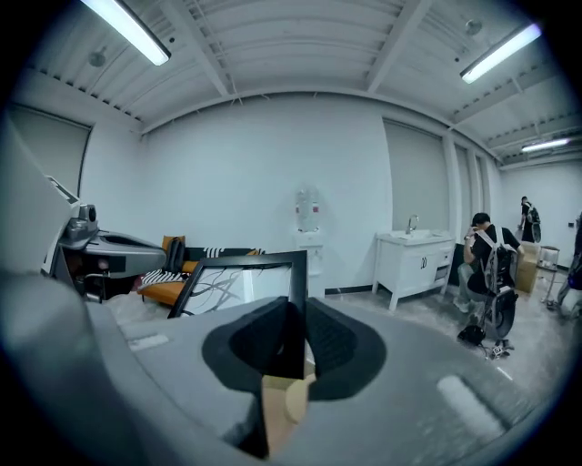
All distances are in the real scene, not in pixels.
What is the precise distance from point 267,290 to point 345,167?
1753 mm

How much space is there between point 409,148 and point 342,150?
48.59 inches

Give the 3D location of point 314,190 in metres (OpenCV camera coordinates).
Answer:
(0.211, -0.401, 1.389)

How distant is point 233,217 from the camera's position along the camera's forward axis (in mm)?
1632

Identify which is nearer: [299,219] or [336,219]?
[299,219]

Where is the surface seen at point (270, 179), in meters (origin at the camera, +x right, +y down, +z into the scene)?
(-0.278, -0.591, 1.572)

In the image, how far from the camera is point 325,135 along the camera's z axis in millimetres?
1496

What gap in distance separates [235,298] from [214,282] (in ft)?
0.125

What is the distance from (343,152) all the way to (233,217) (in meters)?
1.583

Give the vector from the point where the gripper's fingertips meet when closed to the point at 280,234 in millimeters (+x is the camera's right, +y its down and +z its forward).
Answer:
(-153, 7, 1532)

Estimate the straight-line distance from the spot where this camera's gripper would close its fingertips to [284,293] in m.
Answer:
0.015

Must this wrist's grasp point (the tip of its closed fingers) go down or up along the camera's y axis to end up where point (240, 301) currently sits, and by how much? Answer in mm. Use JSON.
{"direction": "down", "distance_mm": 20}

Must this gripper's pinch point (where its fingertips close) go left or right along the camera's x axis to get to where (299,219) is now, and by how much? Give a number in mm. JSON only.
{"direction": "right", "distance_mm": 68}

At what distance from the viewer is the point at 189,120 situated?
4.885ft

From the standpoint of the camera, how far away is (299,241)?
4.478 feet

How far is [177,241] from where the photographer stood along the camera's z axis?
148.6 centimetres

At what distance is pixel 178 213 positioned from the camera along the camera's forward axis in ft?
5.388

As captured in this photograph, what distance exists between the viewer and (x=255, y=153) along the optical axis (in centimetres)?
154.1

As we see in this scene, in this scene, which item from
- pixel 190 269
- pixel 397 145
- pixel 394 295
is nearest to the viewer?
pixel 394 295

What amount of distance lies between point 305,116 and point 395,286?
228.7 centimetres

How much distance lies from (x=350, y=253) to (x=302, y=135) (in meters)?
1.593

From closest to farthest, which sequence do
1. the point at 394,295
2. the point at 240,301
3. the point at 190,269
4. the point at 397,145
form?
1. the point at 240,301
2. the point at 394,295
3. the point at 190,269
4. the point at 397,145

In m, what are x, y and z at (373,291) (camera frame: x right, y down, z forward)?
(1.094, 0.860, 1.649)

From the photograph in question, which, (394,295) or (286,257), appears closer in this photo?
(286,257)

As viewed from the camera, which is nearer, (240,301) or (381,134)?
(240,301)

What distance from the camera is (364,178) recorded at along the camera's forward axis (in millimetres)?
1543

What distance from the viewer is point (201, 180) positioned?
5.213ft
